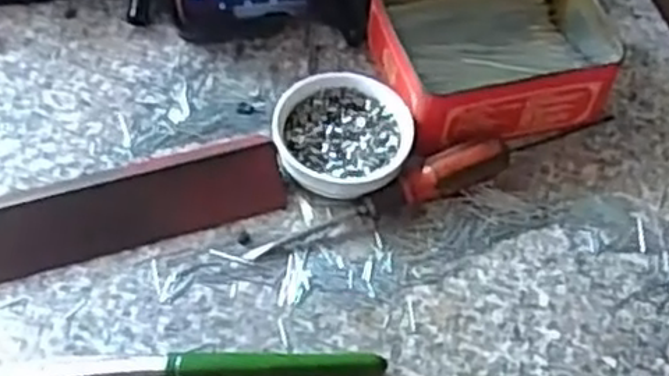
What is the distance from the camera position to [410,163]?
46.9cm

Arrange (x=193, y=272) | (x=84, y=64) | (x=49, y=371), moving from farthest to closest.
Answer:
(x=84, y=64), (x=193, y=272), (x=49, y=371)

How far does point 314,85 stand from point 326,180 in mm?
62

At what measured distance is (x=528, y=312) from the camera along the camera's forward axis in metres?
0.45

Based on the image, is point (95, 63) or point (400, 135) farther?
point (95, 63)

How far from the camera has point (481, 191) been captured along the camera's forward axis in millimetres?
483

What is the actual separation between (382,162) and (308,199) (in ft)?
0.15

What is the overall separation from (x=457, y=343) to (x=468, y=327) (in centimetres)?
1.1

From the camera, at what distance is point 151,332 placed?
1.402ft

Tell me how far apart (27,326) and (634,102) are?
1.187 ft

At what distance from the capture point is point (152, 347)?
422mm

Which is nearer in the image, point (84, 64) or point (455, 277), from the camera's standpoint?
point (455, 277)

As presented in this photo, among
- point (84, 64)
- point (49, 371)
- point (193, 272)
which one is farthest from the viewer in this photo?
point (84, 64)

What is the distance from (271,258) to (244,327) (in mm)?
41

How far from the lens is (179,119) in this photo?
1.657 ft

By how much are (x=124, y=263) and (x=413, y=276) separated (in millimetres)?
144

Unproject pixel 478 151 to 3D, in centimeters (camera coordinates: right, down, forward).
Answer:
(7.6, -1.9, 47.3)

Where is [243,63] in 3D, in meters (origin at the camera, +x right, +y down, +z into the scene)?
(-0.054, -0.073, 0.534)

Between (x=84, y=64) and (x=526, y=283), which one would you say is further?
(x=84, y=64)

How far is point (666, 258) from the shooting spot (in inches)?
18.51

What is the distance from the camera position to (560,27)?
55.2 cm

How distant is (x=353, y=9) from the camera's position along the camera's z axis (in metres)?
0.53

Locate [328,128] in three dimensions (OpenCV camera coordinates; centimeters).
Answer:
(-0.3, -3.2, 48.8)
